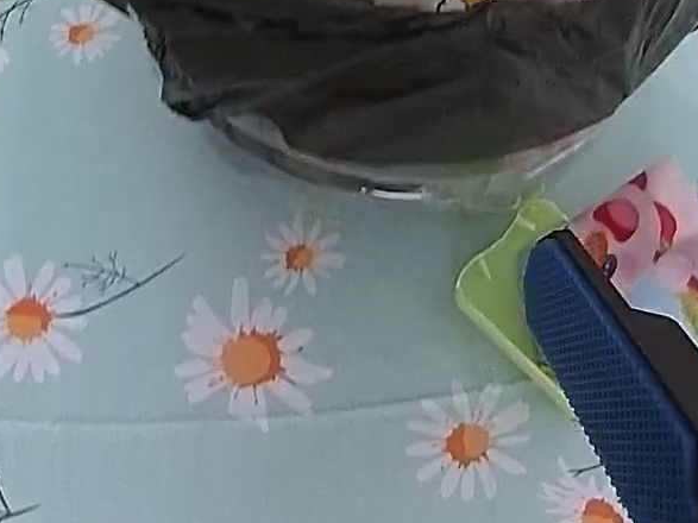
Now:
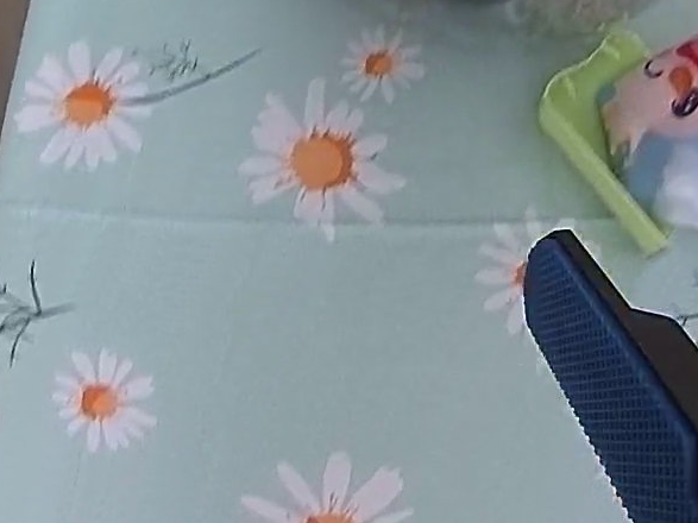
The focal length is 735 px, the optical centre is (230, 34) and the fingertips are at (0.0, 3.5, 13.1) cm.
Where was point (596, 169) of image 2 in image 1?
[514, 343]
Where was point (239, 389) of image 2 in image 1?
out of view
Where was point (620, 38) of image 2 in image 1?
[535, 209]
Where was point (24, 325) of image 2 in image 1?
out of view
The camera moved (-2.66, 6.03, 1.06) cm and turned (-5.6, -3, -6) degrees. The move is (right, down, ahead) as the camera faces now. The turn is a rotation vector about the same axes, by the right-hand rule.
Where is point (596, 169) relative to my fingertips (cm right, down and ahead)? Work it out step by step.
In image 1: (514, 343)
Lens distortion: too large to triangulate
Depth ≈ 27.2 cm
Right of the camera ≈ 15.1 cm
Down from the camera ≈ 5.6 cm
Offset = (right, down, depth) − fingertips = (15.1, 5.6, 27.2) − (0.0, 3.5, 13.1) = (15.1, 2.1, 14.1) cm
Is that point where the fingertips would close? no
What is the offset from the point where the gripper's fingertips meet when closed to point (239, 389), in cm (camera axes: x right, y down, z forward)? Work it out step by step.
In image 1: out of view, so can't triangulate
Depth ≈ 25.4 cm
Right of the camera ≈ 0.4 cm
Down from the camera ≈ 13.4 cm
Offset = (right, down, depth) − fingertips = (0.4, 13.4, 25.4) − (0.0, 3.5, 13.1) = (0.4, 9.9, 12.3) cm
Is that point where the fingertips would close? no
